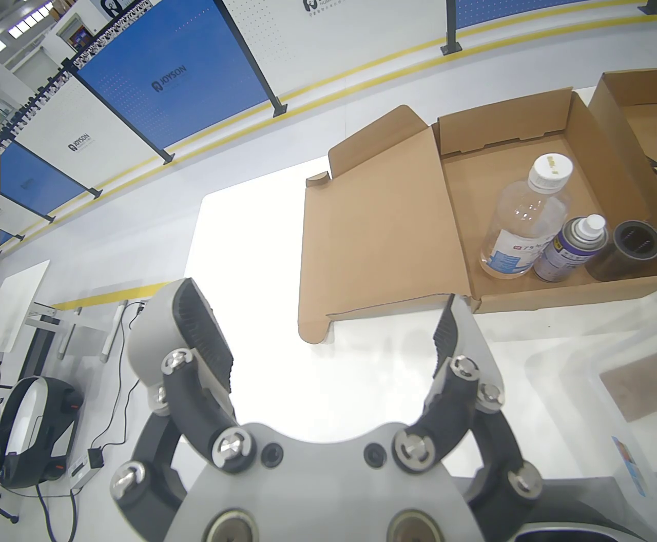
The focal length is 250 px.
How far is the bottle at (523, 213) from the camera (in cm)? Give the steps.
Actual size ≈ 6.2 cm
Edge pixels: (497, 204), (560, 227)
Apparent size = √((560 − 497)² + (227 − 204)²) = 67 px
Depth = focal length × actual size / apparent size = 250 × 6.2 / 67 = 23.1 cm
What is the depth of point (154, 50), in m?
1.805
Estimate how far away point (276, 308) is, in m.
0.461
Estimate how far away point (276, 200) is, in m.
0.569
